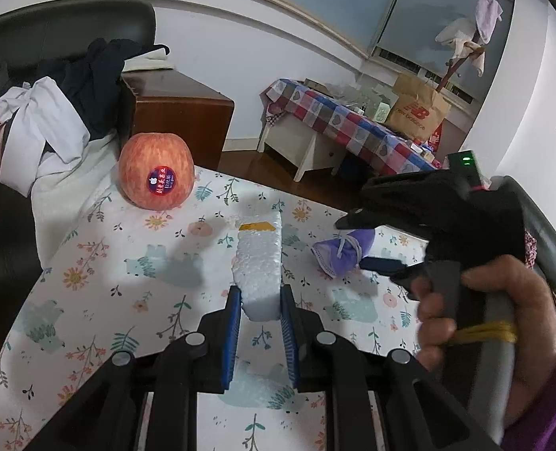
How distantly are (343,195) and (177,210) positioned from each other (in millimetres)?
1443

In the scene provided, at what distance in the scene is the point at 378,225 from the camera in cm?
20.8

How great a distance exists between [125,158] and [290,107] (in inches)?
51.41

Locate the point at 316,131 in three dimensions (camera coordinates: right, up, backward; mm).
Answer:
(213, 510, -1249)

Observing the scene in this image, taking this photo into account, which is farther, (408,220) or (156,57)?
(156,57)

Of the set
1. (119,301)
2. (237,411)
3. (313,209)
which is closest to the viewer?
(237,411)

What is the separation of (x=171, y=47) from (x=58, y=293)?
1116 millimetres

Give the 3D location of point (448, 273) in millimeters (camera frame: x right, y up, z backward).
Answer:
(112, -30, -130)

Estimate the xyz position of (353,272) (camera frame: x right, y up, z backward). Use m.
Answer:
(0.086, -0.053, -0.268)

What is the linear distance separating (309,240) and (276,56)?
1343 mm

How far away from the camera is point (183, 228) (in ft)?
0.740

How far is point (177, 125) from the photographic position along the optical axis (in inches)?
13.85

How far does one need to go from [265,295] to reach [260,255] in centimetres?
2.6

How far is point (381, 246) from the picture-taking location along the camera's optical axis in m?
0.323

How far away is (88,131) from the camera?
34.3cm

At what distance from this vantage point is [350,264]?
0.254 meters

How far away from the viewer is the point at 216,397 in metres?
0.126

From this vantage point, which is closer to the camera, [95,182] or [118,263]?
[118,263]

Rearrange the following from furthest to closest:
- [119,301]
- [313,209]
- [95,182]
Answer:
1. [95,182]
2. [313,209]
3. [119,301]

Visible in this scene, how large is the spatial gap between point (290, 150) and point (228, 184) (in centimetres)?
124.7

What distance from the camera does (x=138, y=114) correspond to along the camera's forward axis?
29.3 centimetres

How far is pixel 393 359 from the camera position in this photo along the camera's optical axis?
0.215 ft
